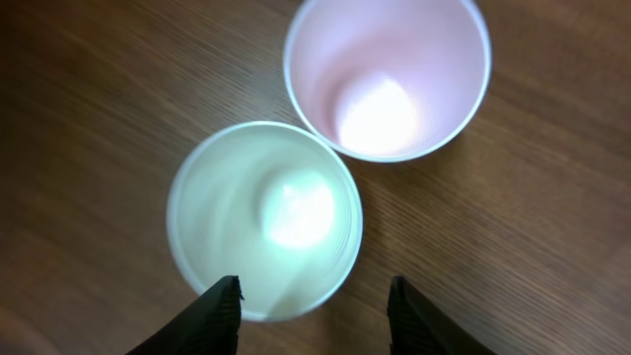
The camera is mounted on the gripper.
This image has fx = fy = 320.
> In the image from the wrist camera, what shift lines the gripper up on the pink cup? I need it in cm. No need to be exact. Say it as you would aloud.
Right by four centimetres; up by five centimetres
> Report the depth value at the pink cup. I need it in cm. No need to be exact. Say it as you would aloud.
Nineteen centimetres
